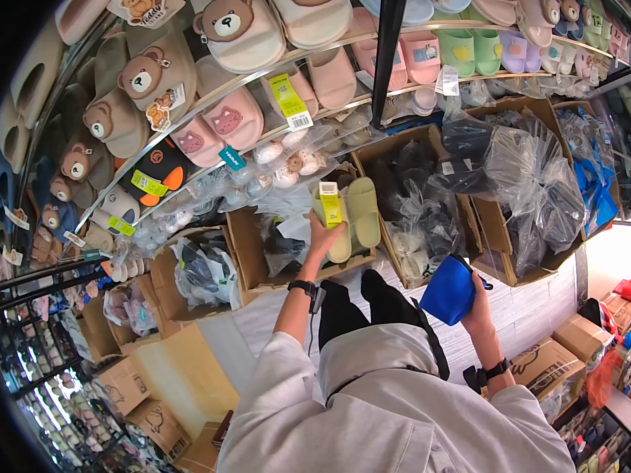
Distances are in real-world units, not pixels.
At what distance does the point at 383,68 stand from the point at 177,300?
1.478 metres

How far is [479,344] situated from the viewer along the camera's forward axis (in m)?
0.383

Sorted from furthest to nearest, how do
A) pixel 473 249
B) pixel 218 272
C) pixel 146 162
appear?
pixel 218 272 > pixel 473 249 > pixel 146 162

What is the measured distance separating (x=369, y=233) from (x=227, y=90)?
63.8 centimetres

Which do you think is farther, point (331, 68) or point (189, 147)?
point (189, 147)

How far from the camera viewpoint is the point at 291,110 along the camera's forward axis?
0.509 meters

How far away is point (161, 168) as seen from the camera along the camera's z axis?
1.783 feet

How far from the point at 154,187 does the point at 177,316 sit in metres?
0.957

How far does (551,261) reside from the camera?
1.990ft

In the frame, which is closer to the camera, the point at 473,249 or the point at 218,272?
the point at 473,249

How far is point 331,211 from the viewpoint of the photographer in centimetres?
70.2

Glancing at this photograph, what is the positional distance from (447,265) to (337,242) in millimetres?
347

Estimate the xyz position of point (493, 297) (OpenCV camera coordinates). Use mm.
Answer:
(1276, 447, 1365)

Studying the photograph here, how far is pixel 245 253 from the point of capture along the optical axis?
1059 millimetres

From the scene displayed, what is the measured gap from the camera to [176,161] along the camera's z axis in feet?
1.828

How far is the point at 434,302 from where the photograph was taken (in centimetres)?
47.9

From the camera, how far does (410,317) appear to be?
2.144 feet

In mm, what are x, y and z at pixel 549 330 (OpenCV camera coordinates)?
(1992, 815, 1218)

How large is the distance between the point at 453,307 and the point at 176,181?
77.9 centimetres

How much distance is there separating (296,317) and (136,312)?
1.223m

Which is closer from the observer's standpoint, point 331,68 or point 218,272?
point 331,68

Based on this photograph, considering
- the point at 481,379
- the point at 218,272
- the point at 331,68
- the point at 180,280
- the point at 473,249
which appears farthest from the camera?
the point at 180,280

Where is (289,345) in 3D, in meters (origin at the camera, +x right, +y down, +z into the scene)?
(-0.053, 0.205, 0.425)
